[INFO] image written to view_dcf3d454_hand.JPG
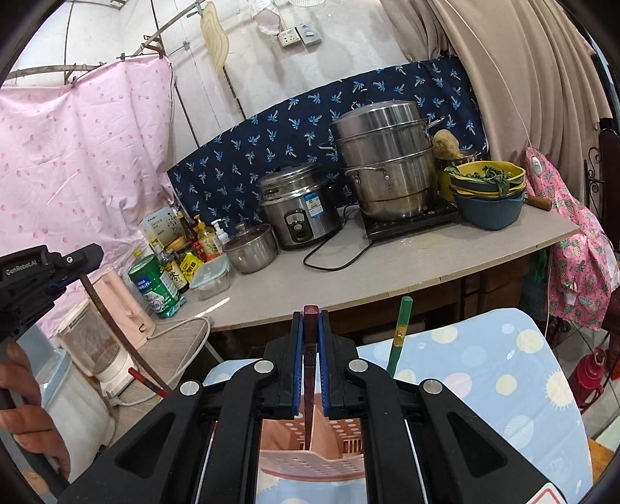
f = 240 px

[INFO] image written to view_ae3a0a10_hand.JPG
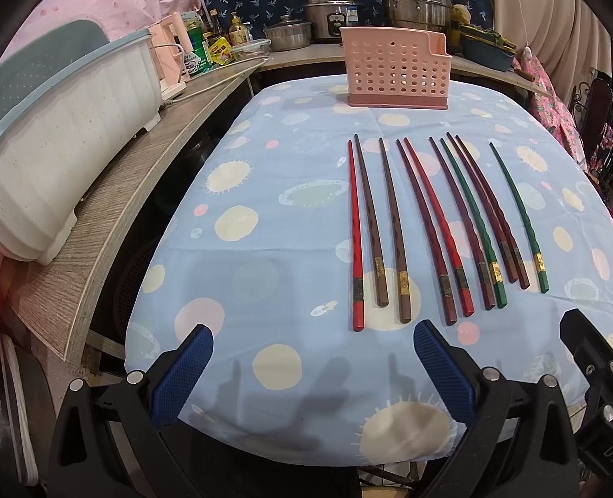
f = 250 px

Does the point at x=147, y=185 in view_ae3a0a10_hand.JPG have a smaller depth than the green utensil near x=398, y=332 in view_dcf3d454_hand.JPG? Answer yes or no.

no

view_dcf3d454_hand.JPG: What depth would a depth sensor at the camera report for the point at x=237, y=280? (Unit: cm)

78.1

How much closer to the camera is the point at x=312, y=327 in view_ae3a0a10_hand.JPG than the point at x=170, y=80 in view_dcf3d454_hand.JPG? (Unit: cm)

63.4

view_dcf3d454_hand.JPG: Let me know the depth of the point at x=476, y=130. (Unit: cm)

64.9

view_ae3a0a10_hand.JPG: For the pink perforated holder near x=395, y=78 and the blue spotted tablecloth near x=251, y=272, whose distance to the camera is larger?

pink perforated holder

